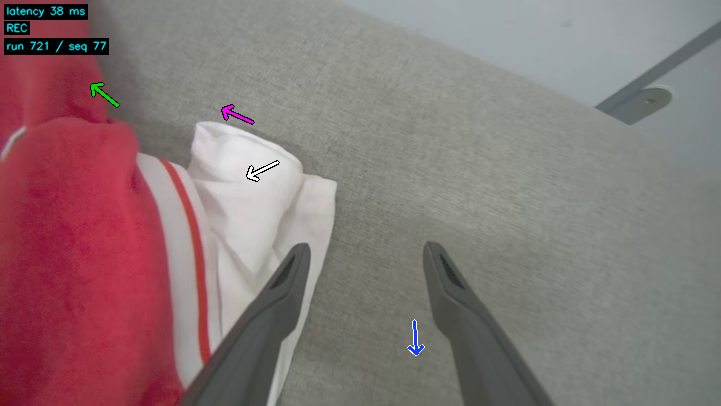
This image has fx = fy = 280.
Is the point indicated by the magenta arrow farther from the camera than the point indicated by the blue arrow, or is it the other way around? the point indicated by the magenta arrow
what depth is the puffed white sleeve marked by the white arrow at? 0.144 metres
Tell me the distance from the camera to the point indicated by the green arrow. 0.143 metres
